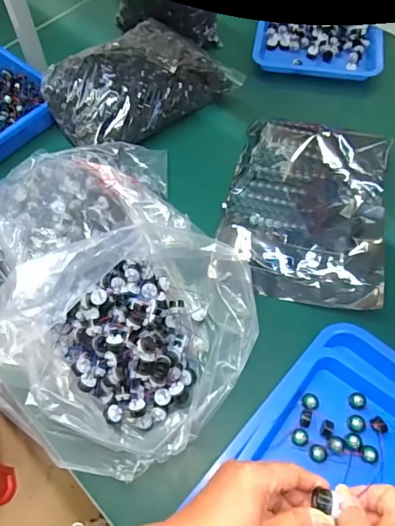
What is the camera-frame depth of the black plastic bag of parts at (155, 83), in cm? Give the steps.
Edge pixels: (57, 126), (206, 51)
Physical size parallel to the image plane ~ 32.6 cm
Size in pixels = sqrt((206 - 57)**2 + (126 - 51)**2) = 167 px
Focal length ~ 430 px
Depth = focal length * physical size / size in pixels = 430 * 32.6 / 167 = 83.9 cm
